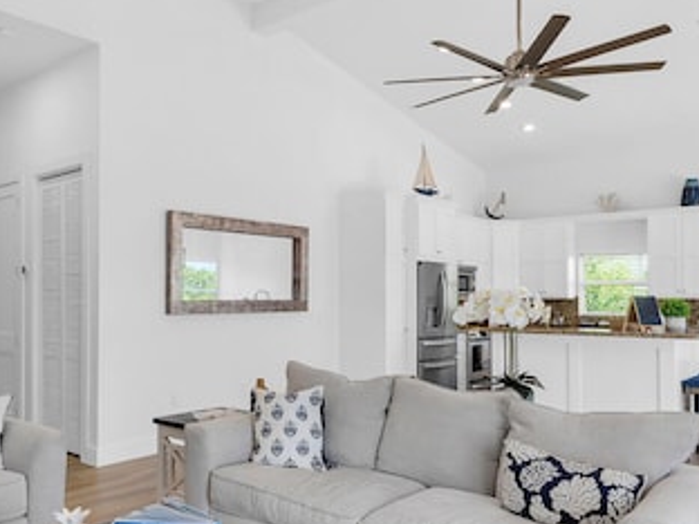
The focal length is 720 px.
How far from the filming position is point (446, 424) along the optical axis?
3.04 m

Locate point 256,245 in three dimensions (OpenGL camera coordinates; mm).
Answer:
(-783, 137, -5886)

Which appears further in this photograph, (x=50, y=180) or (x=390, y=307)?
(x=390, y=307)

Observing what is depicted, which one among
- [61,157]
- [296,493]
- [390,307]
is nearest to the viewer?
[296,493]

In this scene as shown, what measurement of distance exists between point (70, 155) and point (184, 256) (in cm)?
110

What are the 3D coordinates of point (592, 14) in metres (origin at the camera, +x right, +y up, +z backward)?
(1.70, 1.77, -5.54)

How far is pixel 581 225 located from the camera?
886 centimetres

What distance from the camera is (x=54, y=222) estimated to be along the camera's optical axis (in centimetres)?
520

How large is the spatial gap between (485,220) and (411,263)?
1847 millimetres

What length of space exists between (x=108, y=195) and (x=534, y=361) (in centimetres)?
352

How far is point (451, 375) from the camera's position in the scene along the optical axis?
7.41 m

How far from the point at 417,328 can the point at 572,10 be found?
296 cm

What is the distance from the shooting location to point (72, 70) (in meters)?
4.96

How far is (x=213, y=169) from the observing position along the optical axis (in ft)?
18.2

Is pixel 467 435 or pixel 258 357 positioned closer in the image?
pixel 467 435

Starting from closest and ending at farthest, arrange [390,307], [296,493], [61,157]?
[296,493]
[61,157]
[390,307]

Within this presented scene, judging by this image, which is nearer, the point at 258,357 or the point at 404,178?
the point at 258,357

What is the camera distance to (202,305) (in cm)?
531

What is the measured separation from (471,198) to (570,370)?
12.6 feet

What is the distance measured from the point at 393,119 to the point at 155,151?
125 inches

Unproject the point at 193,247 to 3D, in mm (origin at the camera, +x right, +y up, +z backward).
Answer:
(-1184, 109, -5304)

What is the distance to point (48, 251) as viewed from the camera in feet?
17.3

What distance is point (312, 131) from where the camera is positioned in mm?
6546
